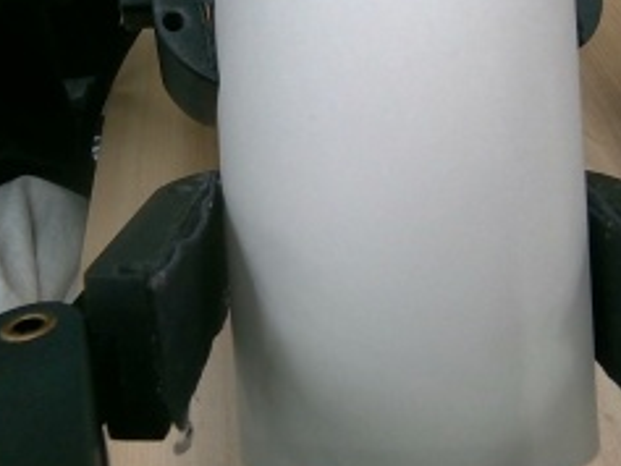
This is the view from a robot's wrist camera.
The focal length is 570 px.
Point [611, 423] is 0.0 in above the tabletop.
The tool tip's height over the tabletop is 4.6 in.
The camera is 8.2 in above the tabletop.
